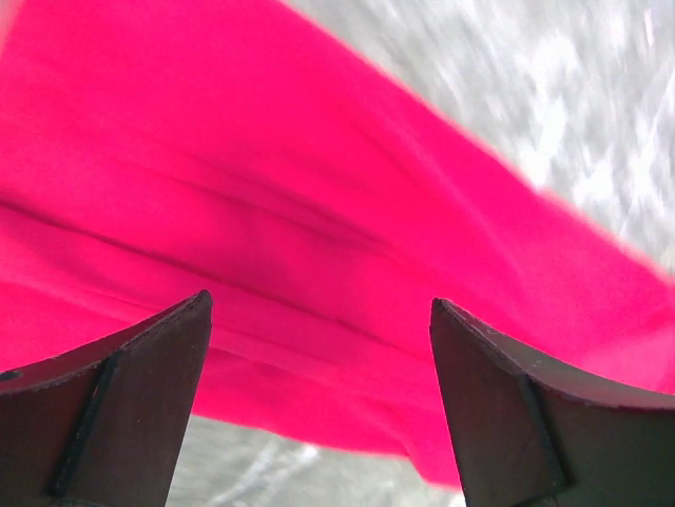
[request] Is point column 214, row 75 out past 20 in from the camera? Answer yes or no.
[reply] no
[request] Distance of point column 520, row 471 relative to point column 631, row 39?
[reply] about 12.4 in
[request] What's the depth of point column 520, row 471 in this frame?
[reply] about 3.0 in
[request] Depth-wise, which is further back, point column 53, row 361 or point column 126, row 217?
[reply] point column 126, row 217
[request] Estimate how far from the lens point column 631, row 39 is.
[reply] about 10.7 in
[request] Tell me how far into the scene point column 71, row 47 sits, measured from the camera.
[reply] about 6.7 in
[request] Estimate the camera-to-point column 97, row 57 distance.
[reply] about 6.8 in
